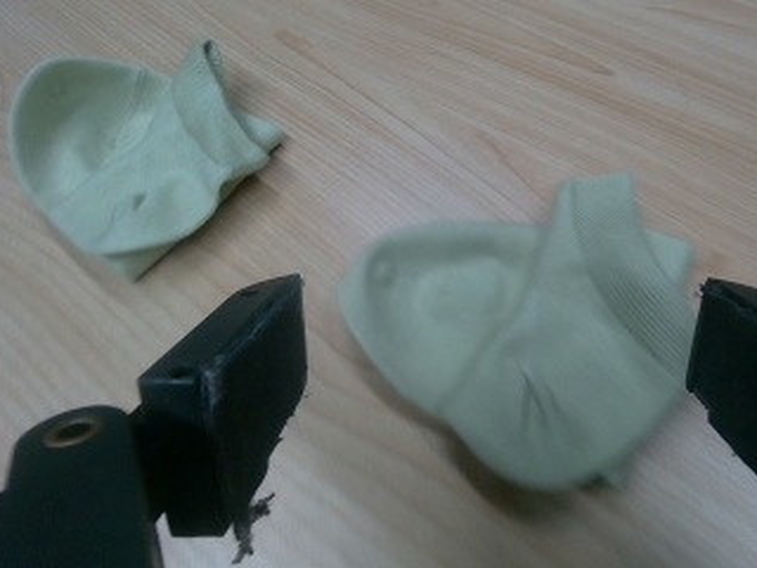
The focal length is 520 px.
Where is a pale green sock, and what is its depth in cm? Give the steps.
Position in the image: (136, 145)
Opposite edges: (41, 207), (221, 65)
Span in the image = sqrt((221 - 41)^2 + (207 - 65)^2) = 229 px
Physical span ≈ 8.5 cm
Depth = focal length * physical span / span in the image = 520 * 8.5 / 229 = 19.3 cm
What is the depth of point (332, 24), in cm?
24.2
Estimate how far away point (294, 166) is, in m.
0.201
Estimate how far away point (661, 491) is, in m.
0.136
